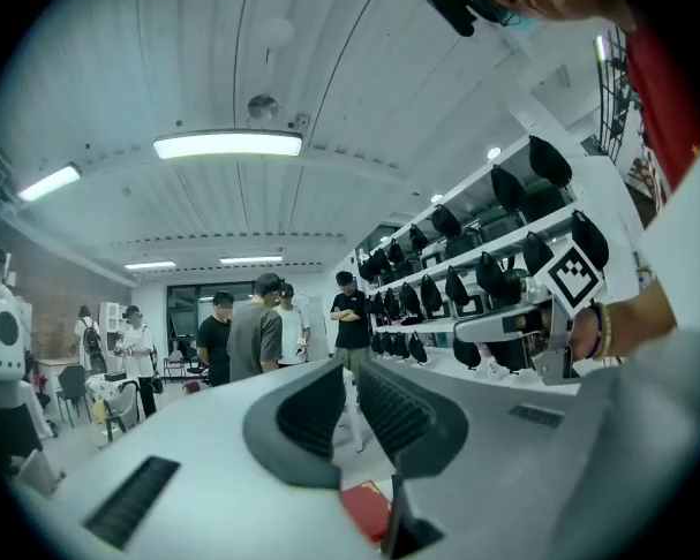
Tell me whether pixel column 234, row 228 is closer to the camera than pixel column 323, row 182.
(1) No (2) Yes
1
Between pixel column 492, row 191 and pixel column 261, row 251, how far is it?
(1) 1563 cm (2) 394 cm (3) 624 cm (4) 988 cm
2
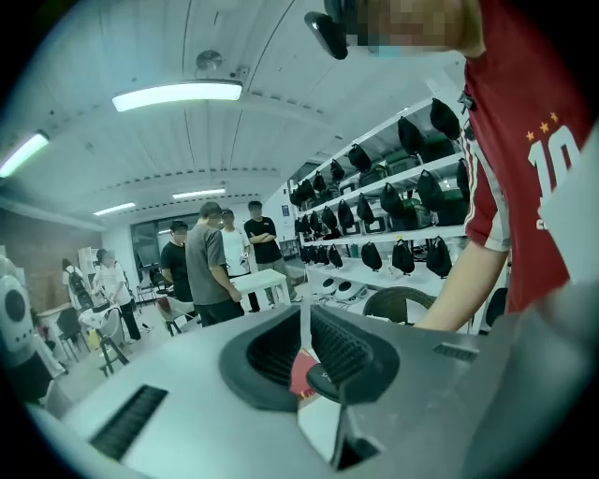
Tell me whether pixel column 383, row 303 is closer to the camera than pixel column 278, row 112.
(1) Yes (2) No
1
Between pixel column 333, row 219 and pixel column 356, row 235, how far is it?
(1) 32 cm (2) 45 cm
1
